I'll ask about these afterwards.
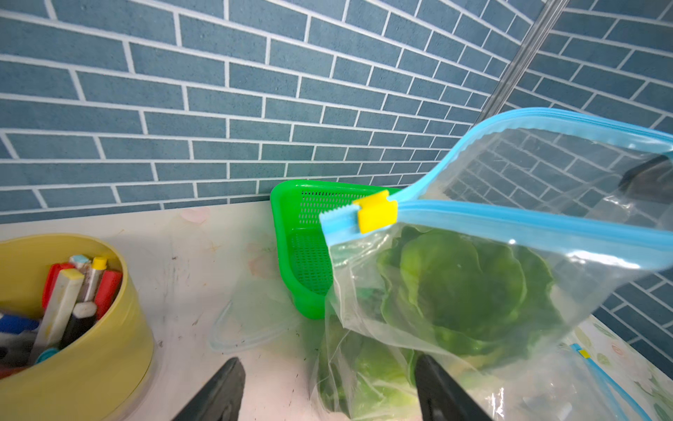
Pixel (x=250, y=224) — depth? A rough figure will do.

Close to 48 centimeters.

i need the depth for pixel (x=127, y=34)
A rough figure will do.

I'd estimate 30 centimeters.

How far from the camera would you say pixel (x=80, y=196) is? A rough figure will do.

Pixel (x=80, y=196) sits about 38 centimeters away.

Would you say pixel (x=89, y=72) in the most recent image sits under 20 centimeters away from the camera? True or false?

False.

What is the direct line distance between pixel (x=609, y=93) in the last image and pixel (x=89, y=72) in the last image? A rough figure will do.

Approximately 100 centimeters.

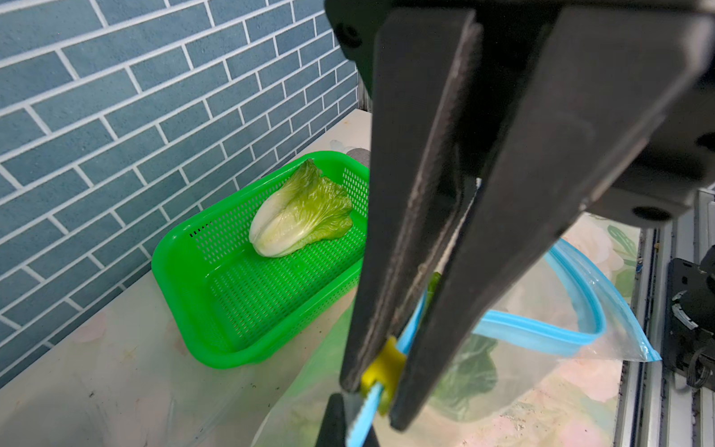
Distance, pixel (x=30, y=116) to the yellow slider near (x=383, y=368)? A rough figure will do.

Somewhere around 51 centimeters.

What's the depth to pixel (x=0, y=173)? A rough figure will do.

Looks like 34 centimeters.

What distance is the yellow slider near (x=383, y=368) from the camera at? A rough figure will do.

That's 7 centimeters.

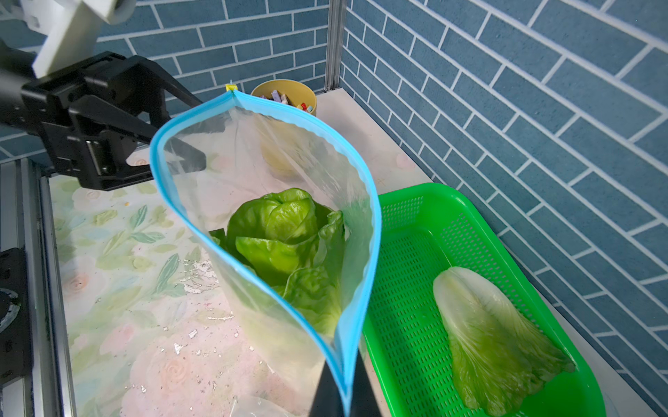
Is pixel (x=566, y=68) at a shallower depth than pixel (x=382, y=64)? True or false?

True.

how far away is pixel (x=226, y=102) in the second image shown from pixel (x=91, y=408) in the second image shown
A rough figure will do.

roughly 49 centimeters

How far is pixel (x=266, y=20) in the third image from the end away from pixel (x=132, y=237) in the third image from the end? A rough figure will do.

Somewhere around 39 centimeters.

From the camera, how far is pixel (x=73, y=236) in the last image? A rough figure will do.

Approximately 41 centimeters.

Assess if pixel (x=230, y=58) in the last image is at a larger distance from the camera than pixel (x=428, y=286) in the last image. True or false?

True.

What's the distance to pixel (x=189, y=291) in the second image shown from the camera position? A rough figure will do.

Maybe 45 centimeters.

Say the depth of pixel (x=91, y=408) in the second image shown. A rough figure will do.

Maybe 39 centimeters.

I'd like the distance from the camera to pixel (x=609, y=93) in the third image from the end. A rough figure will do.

Pixel (x=609, y=93) in the third image from the end sits about 55 centimeters away.

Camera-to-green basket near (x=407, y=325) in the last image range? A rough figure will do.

That's 40 centimeters.

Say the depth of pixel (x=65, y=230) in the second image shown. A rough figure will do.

Pixel (x=65, y=230) in the second image shown sits about 42 centimeters away.

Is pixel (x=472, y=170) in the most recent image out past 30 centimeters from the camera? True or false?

True.

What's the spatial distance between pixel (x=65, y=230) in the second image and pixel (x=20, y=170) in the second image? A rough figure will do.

My estimate is 10 centimeters.

